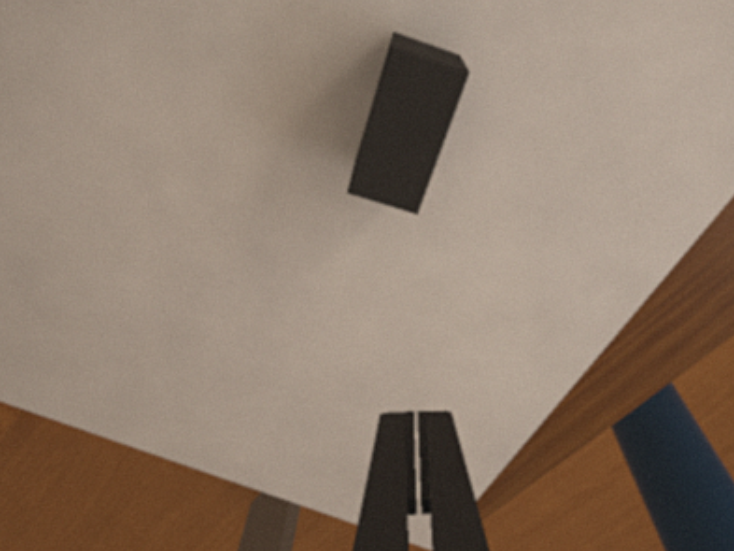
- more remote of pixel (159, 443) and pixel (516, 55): pixel (159, 443)
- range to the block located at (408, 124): 10 in
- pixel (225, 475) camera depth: 18 in
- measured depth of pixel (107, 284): 14 in
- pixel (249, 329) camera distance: 15 in
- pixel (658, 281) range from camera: 14 in
